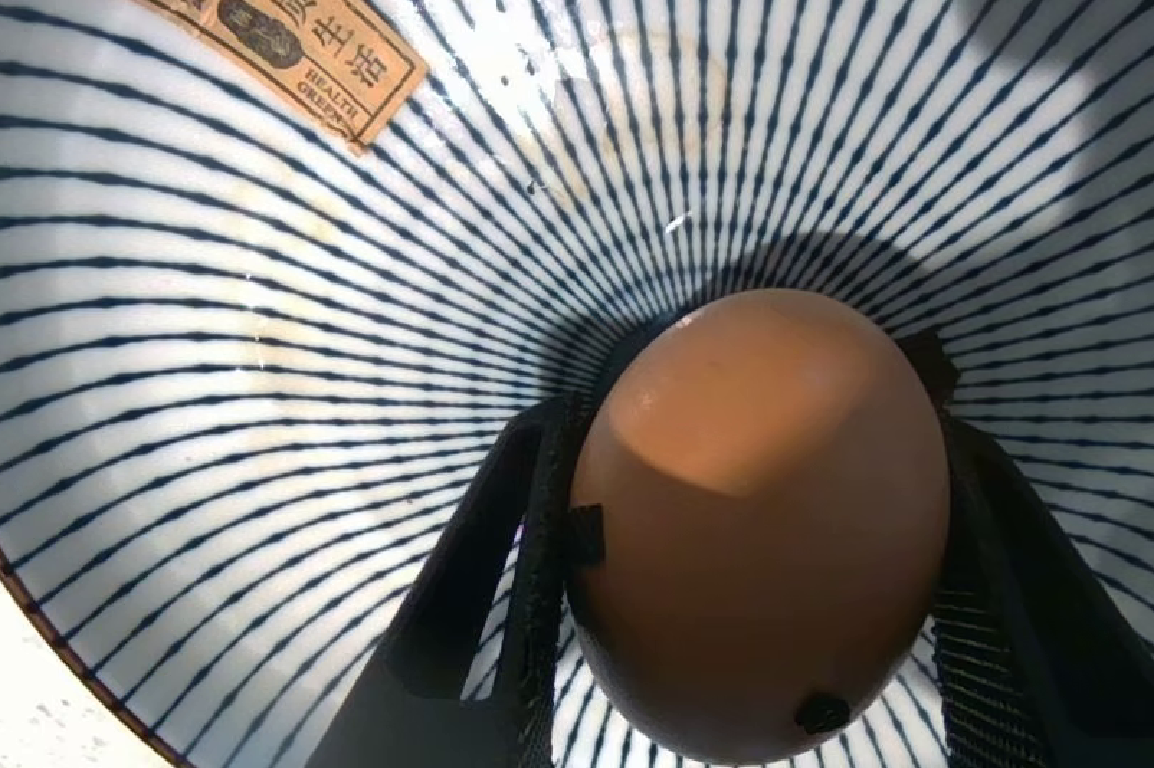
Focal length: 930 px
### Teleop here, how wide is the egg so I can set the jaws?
3.9 cm.

